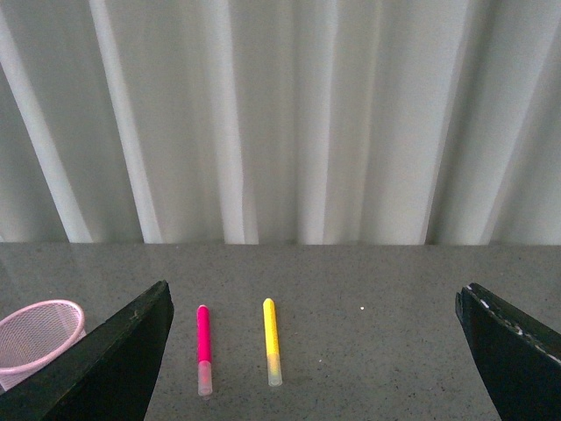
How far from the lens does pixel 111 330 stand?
7.7 cm

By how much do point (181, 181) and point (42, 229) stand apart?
0.33m

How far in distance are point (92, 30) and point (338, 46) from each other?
36.5 centimetres

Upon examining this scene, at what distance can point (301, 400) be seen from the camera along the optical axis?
38.3 cm

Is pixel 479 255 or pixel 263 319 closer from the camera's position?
pixel 263 319

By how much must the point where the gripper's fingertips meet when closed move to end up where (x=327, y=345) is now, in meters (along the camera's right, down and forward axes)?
(0.052, 0.145, 0.348)

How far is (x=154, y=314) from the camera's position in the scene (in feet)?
0.29

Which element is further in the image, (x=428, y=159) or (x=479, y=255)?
(x=479, y=255)

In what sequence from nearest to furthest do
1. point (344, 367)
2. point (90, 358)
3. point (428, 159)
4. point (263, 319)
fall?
point (90, 358)
point (344, 367)
point (263, 319)
point (428, 159)

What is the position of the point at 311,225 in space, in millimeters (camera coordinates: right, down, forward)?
(57, 21, 652)

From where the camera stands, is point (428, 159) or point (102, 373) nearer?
point (102, 373)

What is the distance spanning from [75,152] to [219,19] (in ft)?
1.10

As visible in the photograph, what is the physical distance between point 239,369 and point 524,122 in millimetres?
537

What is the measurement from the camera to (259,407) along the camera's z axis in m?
0.38

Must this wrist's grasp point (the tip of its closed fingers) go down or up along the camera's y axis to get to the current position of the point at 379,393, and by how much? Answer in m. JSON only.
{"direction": "down", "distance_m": 0.178}

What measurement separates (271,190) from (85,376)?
1.924ft

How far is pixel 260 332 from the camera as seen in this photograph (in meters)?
0.47

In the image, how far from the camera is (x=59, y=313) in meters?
0.39

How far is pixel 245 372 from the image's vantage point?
1.360 feet

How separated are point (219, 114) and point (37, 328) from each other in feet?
1.21

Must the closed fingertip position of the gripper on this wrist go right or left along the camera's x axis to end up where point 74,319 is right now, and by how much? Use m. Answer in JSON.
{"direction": "left", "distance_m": 0.235}

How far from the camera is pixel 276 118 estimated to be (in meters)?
0.59

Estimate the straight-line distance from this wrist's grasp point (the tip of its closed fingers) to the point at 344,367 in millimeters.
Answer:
363

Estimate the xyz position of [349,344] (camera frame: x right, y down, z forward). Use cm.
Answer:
(8.8, 16.7, 44.9)

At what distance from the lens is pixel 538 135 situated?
1.836 feet

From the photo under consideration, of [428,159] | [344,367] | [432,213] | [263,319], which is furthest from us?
[432,213]

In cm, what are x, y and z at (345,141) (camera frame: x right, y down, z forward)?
(10.9, -12.3, 58.5)
